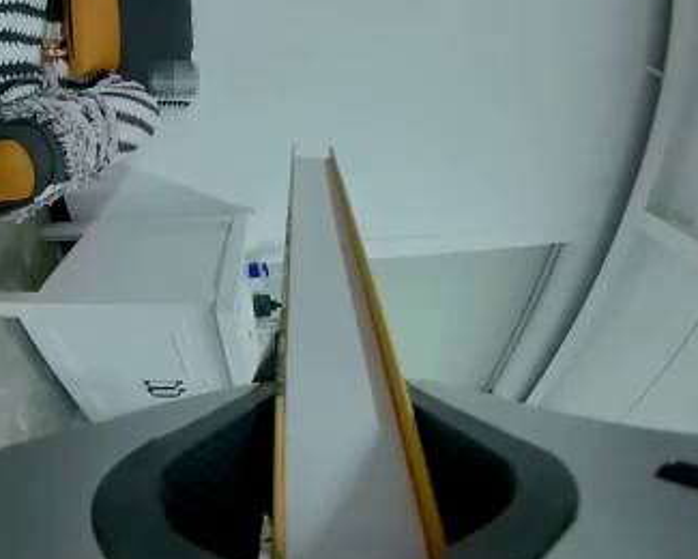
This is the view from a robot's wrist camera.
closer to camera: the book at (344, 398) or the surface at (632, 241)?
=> The book at (344, 398).
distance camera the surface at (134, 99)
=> About 62.0 cm.
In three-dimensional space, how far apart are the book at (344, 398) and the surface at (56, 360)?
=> About 114.2 cm.
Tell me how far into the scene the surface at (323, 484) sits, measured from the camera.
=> About 8.4 cm.
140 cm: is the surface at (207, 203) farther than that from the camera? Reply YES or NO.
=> NO.
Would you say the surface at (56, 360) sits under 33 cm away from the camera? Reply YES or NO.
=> NO.
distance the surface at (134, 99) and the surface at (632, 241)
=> About 229.4 cm.
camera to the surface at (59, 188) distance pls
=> About 40.2 cm.
